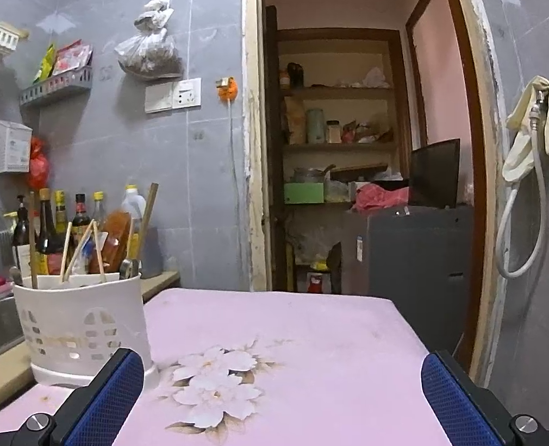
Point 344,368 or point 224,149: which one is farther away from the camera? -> I'd go with point 224,149.
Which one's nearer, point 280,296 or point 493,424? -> I'd say point 493,424.
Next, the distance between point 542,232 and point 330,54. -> The distance is about 1896 mm.
